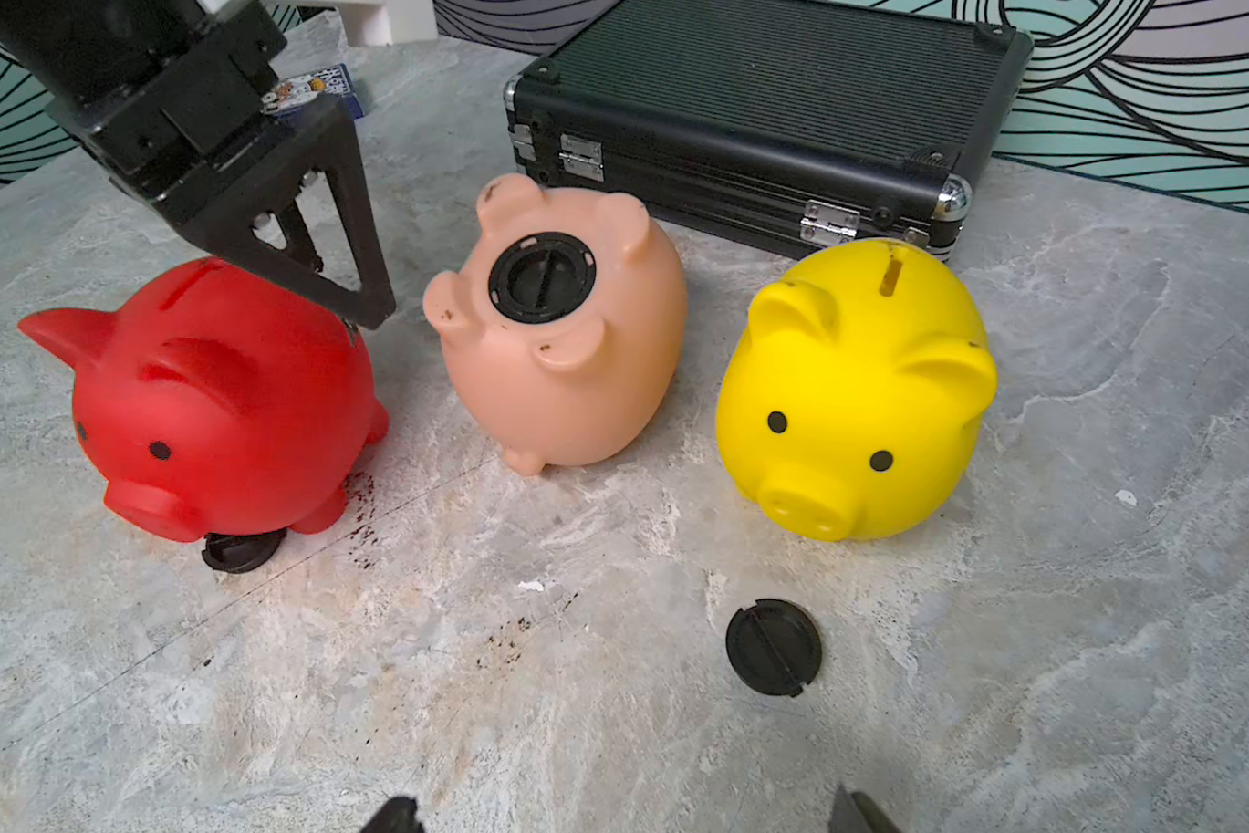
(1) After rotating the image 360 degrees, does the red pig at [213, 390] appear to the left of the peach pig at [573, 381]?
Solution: yes
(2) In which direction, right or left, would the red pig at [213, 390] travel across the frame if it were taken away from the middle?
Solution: left
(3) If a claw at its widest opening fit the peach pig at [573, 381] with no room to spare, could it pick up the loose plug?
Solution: yes
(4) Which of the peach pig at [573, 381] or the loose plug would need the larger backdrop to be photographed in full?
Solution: the peach pig
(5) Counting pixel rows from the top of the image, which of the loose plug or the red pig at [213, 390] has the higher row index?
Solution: the loose plug
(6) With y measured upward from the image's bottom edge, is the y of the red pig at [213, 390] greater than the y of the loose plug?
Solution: yes
